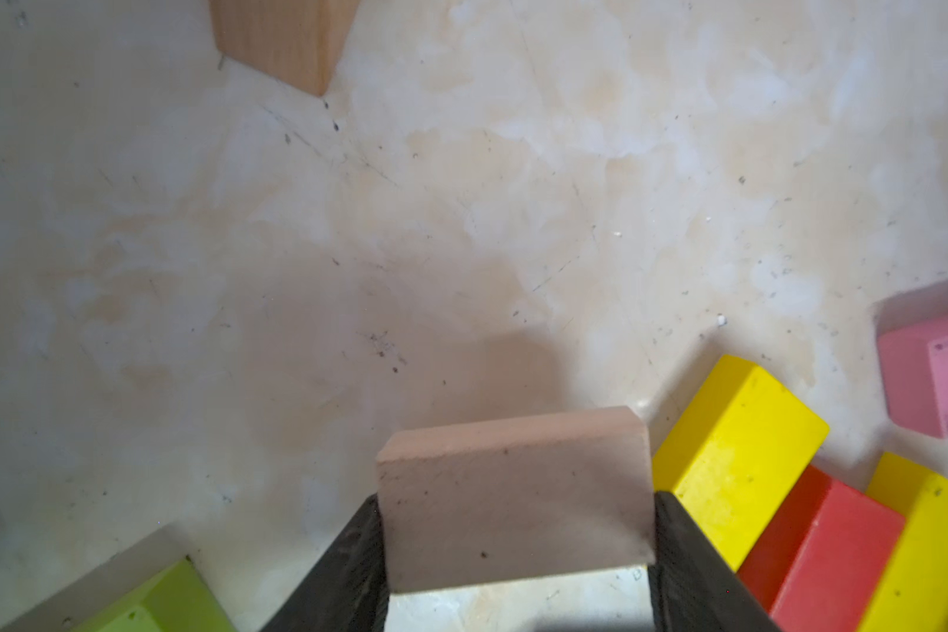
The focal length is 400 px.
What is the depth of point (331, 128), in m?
0.104
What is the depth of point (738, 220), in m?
0.119
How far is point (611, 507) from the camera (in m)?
0.085
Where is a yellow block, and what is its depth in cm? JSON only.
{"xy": [739, 448], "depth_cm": 10.6}
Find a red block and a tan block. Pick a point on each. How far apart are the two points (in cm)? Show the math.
Red block: at (813, 566), depth ~ 11.2 cm
Tan block: at (522, 497), depth ~ 8.4 cm
Offset in the image plane ~ 8.9 cm
Depth offset = 11.2 - 8.4 = 2.8 cm
Straight-line distance = sqrt(offset in the image plane**2 + depth offset**2) = sqrt(8.9**2 + 2.8**2) = 9.3 cm
